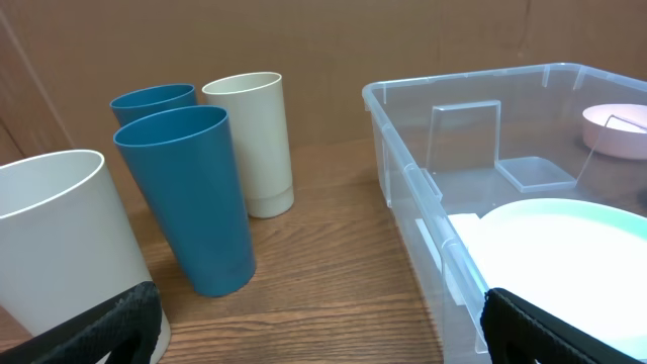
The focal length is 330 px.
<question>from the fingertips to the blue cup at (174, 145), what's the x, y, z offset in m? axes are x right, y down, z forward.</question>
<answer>[-0.105, -0.061, 0.136]</answer>
